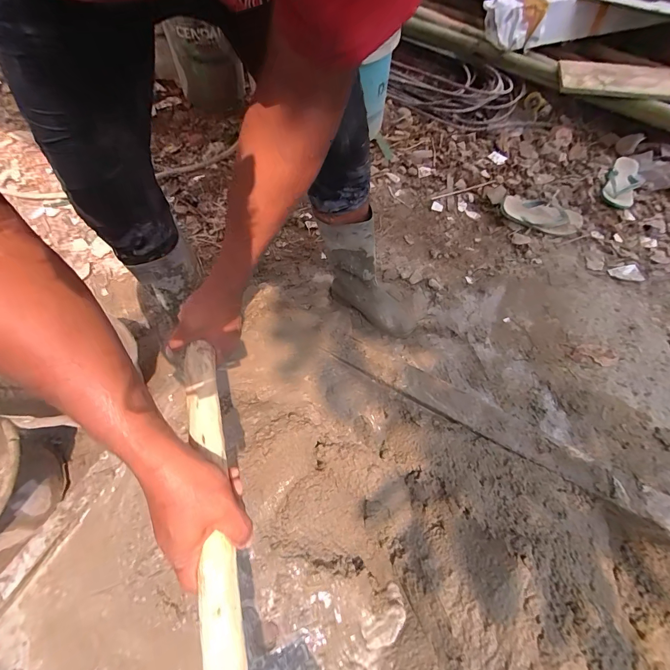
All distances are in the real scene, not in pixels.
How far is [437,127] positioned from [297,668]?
1.667 meters

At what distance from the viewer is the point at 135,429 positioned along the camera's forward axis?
30.0 cm

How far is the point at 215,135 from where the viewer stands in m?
1.398

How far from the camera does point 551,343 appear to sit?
1.003 m

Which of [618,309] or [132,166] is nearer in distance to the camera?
[132,166]

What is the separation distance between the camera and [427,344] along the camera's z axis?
993 millimetres

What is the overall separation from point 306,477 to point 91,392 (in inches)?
20.89

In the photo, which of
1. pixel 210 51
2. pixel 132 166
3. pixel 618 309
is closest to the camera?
pixel 132 166

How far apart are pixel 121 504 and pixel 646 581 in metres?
1.081

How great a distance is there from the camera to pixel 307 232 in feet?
3.829

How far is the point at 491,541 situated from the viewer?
2.193ft

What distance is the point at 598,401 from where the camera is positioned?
91.2 centimetres

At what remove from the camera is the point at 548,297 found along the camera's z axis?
1.082 meters

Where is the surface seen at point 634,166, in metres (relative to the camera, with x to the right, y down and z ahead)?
(1.048, -0.591, 1.229)

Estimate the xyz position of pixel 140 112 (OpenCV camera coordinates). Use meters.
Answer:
(-0.295, -0.338, 0.532)

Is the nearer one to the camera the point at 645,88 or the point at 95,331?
the point at 95,331

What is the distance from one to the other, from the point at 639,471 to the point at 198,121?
1801 mm

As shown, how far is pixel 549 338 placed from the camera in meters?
1.012

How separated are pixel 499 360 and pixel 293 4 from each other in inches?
36.16

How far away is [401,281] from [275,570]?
0.817 m

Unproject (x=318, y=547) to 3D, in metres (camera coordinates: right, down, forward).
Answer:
(-0.033, 0.418, 0.689)

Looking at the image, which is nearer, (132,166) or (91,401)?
(91,401)

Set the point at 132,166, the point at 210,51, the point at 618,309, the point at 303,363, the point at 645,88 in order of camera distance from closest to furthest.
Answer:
the point at 132,166
the point at 303,363
the point at 618,309
the point at 645,88
the point at 210,51
